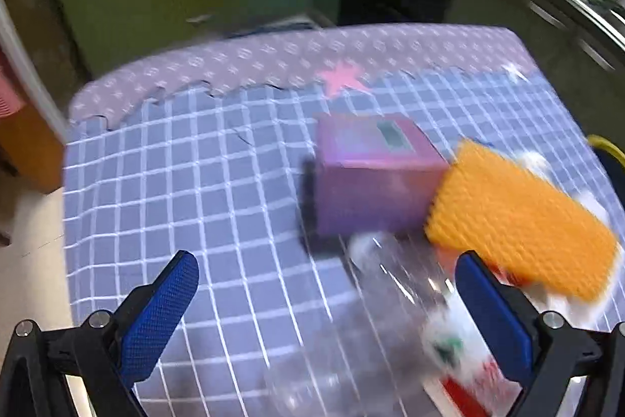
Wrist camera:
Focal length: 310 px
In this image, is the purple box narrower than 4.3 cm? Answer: nope
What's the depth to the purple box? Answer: 17.6 cm
